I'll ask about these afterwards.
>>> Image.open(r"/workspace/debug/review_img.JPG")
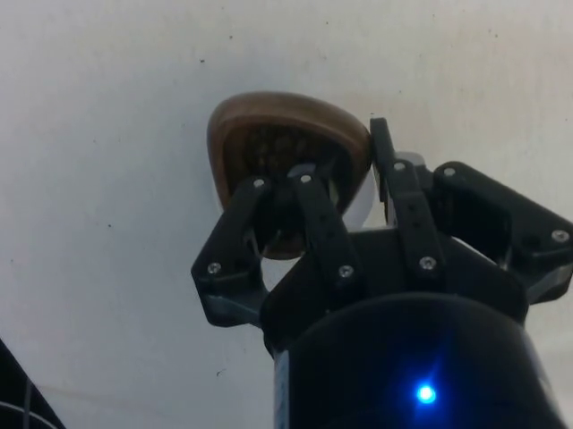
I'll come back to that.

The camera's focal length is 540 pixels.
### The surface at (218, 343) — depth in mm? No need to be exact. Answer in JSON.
{"value_mm": 585}

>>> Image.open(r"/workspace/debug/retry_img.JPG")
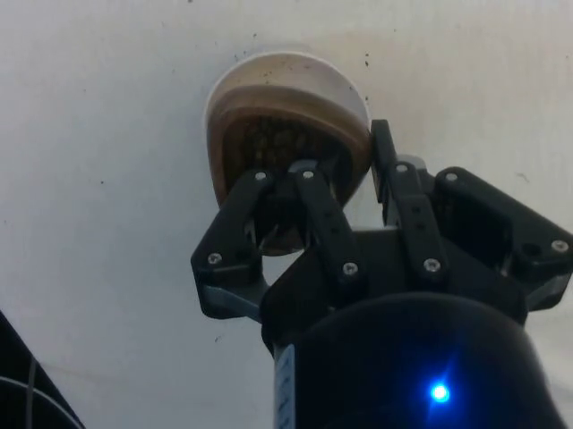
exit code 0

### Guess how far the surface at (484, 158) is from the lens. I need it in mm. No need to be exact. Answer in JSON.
{"value_mm": 439}

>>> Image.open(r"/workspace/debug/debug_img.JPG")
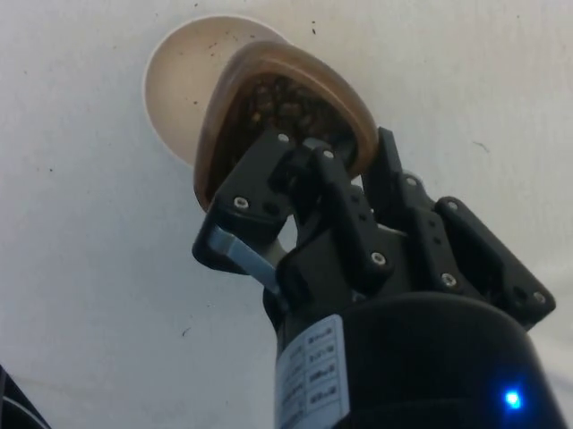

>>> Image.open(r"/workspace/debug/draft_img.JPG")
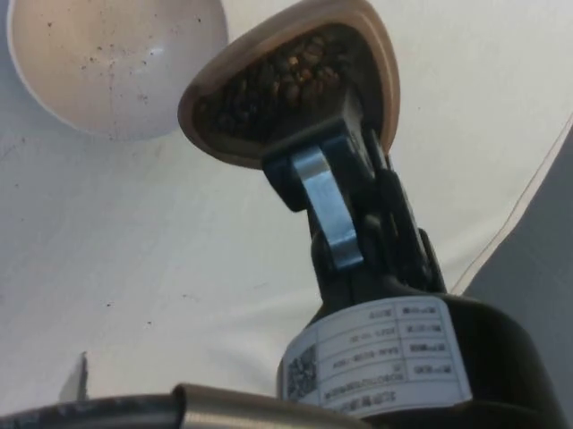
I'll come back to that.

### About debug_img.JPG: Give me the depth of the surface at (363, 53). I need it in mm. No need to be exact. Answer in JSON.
{"value_mm": 397}

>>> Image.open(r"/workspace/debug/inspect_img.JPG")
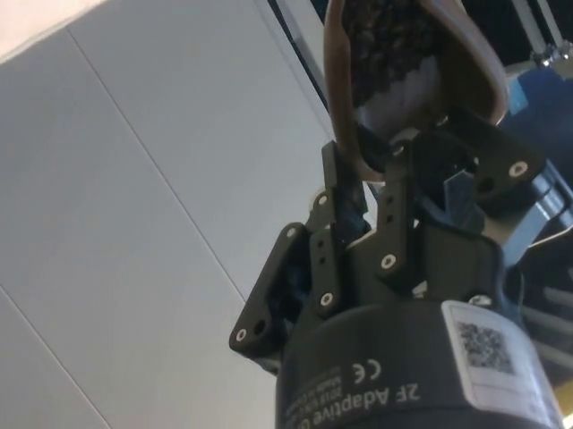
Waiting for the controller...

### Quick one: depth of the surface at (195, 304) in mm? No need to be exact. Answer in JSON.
{"value_mm": 1350}

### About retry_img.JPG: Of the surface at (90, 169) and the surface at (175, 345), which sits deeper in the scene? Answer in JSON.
{"value": "surface at (175, 345)"}

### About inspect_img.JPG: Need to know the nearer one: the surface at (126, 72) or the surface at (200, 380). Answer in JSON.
{"value": "surface at (126, 72)"}

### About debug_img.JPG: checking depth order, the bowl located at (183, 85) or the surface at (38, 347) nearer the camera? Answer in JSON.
{"value": "bowl located at (183, 85)"}

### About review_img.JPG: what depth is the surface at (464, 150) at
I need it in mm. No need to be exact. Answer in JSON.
{"value_mm": 421}

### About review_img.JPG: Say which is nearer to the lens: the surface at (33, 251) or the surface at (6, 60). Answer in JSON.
{"value": "surface at (6, 60)"}

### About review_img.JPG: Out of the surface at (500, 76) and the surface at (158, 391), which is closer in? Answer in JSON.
{"value": "surface at (500, 76)"}

